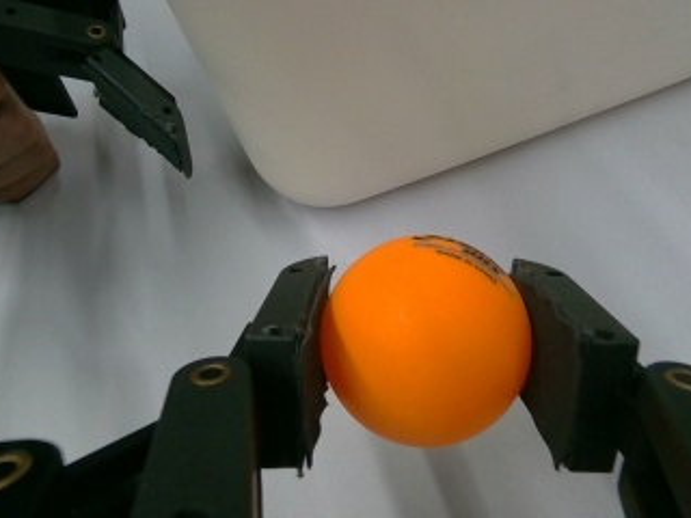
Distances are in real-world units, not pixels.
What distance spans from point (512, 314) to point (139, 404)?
14.1 centimetres

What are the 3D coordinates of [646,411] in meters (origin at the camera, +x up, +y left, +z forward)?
(-0.020, -0.039, 0.058)

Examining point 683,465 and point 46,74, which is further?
point 46,74

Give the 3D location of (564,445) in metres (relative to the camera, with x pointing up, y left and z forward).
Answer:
(-0.028, -0.033, 0.068)

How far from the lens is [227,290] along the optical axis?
0.183 m

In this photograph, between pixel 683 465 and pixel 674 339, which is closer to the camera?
pixel 683 465

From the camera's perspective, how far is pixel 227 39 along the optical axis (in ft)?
0.406

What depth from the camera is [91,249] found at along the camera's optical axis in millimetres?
205

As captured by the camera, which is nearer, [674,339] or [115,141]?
[674,339]

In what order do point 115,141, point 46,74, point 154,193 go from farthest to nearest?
point 115,141 → point 154,193 → point 46,74

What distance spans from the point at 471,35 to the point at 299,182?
7.5cm

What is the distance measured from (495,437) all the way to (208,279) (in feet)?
0.391

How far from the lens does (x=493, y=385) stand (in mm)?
66

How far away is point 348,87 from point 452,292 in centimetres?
9.4

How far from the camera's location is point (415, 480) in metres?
0.137

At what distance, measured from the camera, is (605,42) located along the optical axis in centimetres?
15.5

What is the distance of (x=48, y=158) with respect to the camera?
223mm

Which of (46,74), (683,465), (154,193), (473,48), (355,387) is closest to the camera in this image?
(683,465)

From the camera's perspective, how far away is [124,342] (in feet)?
0.587

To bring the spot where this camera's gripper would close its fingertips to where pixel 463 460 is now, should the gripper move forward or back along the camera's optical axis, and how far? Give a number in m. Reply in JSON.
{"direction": "forward", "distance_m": 0.026}

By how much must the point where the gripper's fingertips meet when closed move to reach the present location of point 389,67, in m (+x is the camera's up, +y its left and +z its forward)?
(0.063, 0.002, 0.026)

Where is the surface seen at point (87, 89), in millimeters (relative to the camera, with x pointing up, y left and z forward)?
(94, 142, 266)

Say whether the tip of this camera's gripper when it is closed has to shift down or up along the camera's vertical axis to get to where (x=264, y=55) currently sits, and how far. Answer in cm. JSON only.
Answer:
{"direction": "up", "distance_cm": 6.1}

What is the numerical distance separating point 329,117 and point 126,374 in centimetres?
11.5

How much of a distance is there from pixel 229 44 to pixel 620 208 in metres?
0.149

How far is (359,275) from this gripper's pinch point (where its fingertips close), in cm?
4.1

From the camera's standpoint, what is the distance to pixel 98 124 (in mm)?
249
